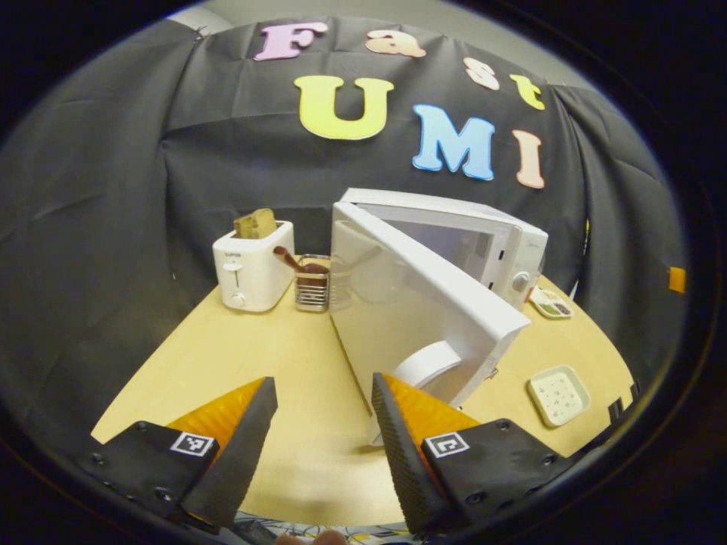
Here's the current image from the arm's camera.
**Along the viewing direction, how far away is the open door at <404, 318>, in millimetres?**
About 206 millimetres.

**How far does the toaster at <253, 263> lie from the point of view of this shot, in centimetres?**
About 43.8 centimetres.

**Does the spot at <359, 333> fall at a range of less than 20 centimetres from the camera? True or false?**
False.

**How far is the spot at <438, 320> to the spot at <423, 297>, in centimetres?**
About 2.5 centimetres.

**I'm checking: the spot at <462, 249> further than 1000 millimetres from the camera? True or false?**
False.

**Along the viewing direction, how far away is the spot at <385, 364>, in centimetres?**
About 24.1 centimetres.

